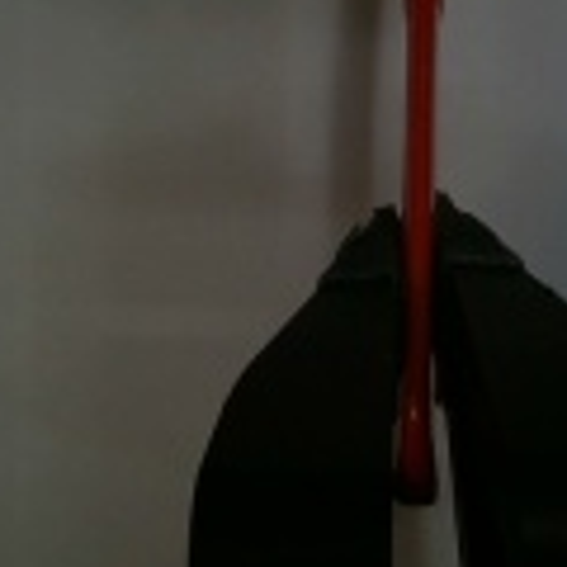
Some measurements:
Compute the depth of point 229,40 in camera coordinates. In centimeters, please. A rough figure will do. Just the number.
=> 19
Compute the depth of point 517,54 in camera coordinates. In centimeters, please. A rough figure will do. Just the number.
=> 18
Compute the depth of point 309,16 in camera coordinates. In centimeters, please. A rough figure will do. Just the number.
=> 19
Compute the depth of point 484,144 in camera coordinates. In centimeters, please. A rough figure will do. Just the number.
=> 18
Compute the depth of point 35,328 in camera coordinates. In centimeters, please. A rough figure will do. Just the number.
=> 21
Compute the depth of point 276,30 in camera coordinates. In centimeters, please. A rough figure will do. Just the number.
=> 19
